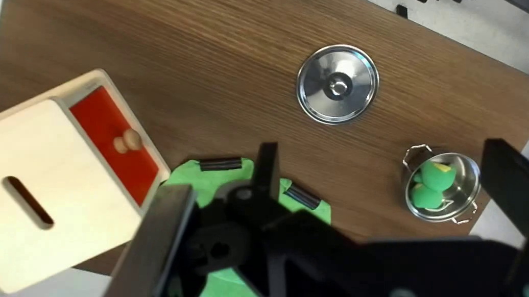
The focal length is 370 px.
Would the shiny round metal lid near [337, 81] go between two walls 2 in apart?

no

